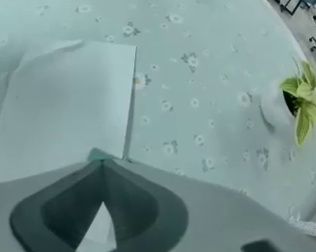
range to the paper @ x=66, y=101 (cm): 13
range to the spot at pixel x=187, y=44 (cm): 19
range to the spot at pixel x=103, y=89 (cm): 15
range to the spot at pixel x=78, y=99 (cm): 14
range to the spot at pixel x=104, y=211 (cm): 13
